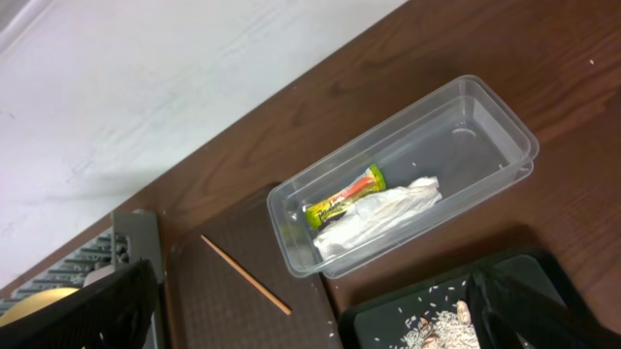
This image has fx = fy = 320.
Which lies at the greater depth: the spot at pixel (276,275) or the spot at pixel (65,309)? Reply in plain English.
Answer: Between the spot at pixel (276,275) and the spot at pixel (65,309), the more distant from the lens is the spot at pixel (276,275).
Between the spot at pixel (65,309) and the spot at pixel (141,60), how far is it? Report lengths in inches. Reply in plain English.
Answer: As the crow flies, the spot at pixel (141,60) to the spot at pixel (65,309) is 20.7 inches.
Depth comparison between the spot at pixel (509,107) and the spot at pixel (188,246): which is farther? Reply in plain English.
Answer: From the camera's viewpoint, the farther of the spot at pixel (509,107) and the spot at pixel (188,246) is the spot at pixel (188,246).
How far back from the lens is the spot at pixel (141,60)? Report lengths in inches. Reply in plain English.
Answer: The spot at pixel (141,60) is at a depth of 19.7 inches.
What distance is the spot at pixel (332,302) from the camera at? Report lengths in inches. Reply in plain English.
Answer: The range from the camera to the spot at pixel (332,302) is 18.4 inches.
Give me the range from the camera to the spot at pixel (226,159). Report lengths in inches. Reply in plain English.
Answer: The spot at pixel (226,159) appears at a camera distance of 25.8 inches.
